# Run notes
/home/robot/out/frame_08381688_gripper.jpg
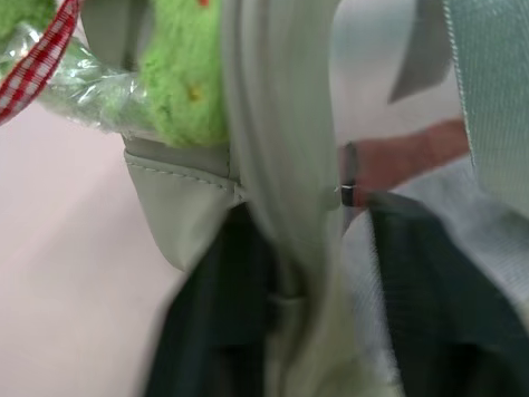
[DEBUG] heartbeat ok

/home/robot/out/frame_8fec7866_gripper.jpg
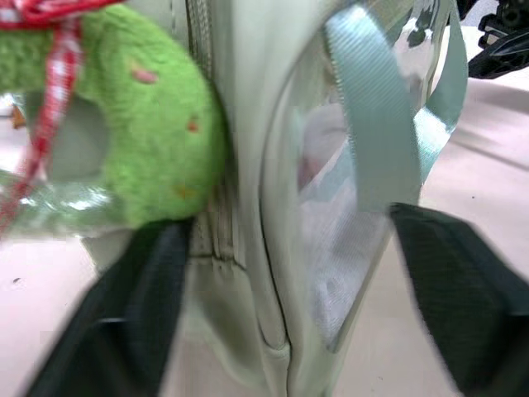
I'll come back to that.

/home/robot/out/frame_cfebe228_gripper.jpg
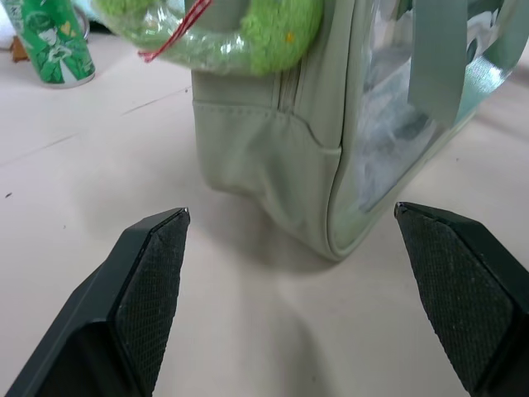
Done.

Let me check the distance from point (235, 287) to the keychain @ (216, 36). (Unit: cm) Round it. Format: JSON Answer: {"result_cm": 11}
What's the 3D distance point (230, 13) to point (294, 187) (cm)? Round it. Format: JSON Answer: {"result_cm": 7}
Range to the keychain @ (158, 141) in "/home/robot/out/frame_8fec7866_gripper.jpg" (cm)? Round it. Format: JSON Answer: {"result_cm": 7}
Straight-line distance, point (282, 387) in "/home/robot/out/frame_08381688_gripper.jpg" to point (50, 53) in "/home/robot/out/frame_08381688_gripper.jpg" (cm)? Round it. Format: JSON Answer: {"result_cm": 8}
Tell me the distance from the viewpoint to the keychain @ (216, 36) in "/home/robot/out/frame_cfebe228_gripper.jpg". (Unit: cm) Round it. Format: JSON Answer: {"result_cm": 12}
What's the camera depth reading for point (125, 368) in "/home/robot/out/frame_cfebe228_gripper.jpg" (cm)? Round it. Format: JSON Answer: {"result_cm": 6}
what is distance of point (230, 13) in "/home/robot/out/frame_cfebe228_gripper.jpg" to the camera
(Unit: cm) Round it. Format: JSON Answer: {"result_cm": 11}
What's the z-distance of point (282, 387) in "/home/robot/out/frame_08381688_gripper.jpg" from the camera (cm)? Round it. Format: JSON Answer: {"result_cm": 9}
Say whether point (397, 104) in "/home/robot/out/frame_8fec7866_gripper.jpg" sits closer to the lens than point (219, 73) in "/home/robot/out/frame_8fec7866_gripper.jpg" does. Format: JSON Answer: {"result": false}
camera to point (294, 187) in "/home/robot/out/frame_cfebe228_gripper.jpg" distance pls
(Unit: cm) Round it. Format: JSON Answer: {"result_cm": 14}
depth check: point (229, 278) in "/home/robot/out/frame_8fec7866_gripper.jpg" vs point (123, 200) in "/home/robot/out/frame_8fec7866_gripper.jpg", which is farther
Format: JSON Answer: {"result": "point (229, 278) in \"/home/robot/out/frame_8fec7866_gripper.jpg\""}
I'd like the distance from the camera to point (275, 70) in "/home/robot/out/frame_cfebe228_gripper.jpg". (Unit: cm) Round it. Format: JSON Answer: {"result_cm": 12}
